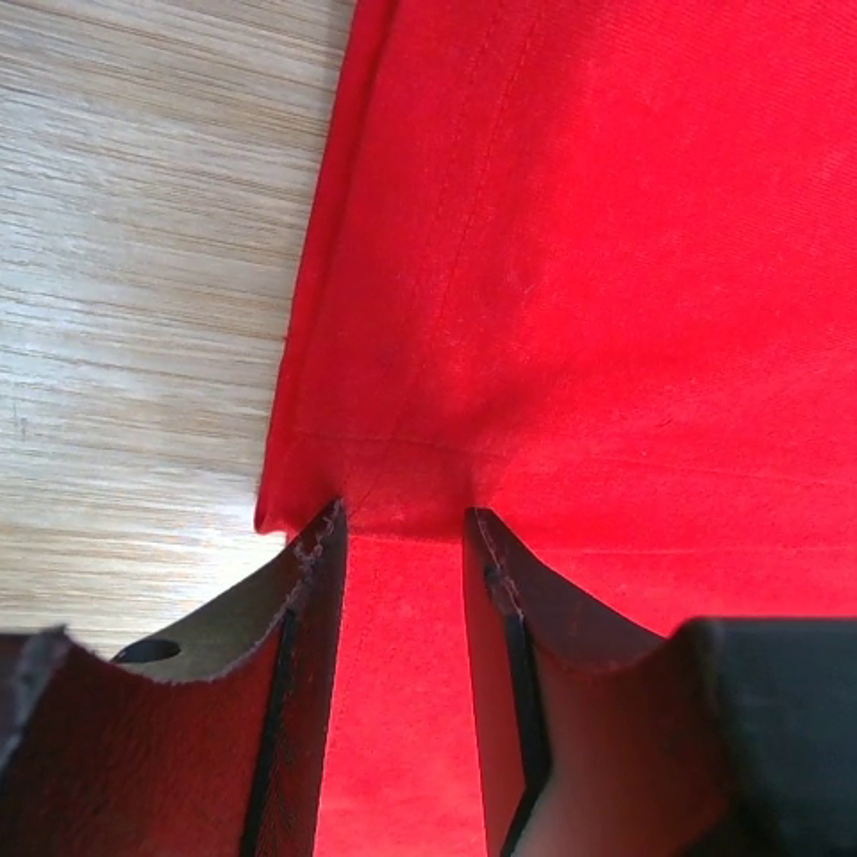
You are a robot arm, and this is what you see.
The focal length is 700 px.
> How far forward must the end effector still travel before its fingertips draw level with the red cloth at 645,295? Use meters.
Looks like 0.027 m.
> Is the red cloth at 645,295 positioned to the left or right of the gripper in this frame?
Should be right.
